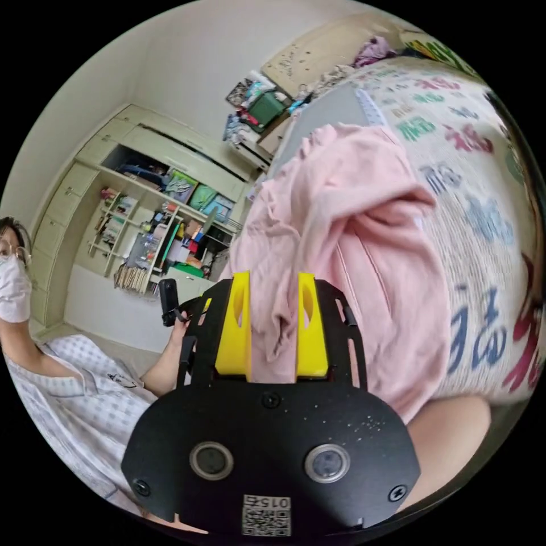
Find the distance between point x=219, y=359 and the camera.
(A) 1.0 centimeters
(B) 3.4 centimeters
(C) 6.3 centimeters
(D) 1.8 centimeters
Answer: C
Tell me the distance from the camera to point x=294, y=232.
(A) 31.3 centimeters
(B) 52.2 centimeters
Answer: A
Tell me the distance from the viewpoint to point x=145, y=259.
(A) 164.5 centimeters
(B) 282.6 centimeters
(C) 95.8 centimeters
(D) 485.4 centimeters
Answer: A
Depth to point x=368, y=273, please.
(A) 18.0 centimeters
(B) 38.4 centimeters
(C) 8.4 centimeters
Answer: A
